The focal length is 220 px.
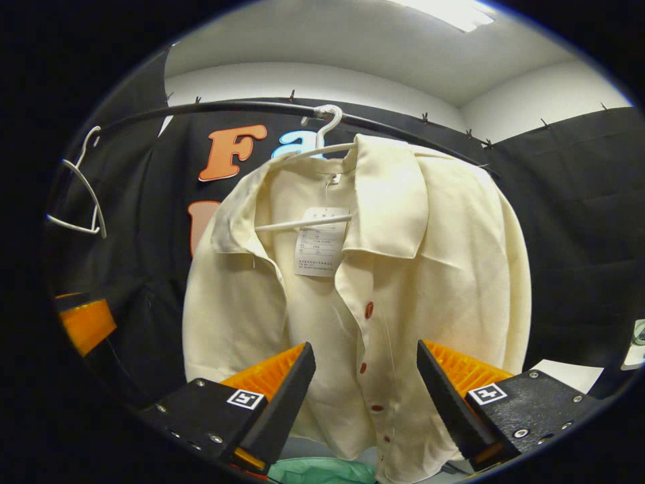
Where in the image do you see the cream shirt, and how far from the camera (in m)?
(392, 282), 0.188 m

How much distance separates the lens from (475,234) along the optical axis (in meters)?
0.137

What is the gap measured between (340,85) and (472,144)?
1.486 meters

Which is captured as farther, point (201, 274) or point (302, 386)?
point (201, 274)

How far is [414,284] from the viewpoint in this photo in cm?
17.2

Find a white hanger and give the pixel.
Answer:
(337, 117)

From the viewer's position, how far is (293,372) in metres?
0.104

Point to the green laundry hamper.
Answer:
(322, 470)

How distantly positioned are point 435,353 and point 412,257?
0.088 metres

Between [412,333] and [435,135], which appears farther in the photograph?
[435,135]

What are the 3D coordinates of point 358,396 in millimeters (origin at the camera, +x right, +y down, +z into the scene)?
(34, 221, 202)

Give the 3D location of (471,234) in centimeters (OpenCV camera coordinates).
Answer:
(11.6, -0.7, 13.9)

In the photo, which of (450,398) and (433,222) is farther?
(433,222)

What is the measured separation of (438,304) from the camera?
5.72 inches

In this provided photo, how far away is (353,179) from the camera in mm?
267

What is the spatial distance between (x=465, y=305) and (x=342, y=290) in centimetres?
10.2

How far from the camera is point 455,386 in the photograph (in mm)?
69

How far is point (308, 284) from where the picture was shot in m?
0.246

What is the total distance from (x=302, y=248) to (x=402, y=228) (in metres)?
0.124

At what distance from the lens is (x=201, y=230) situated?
2.520 ft
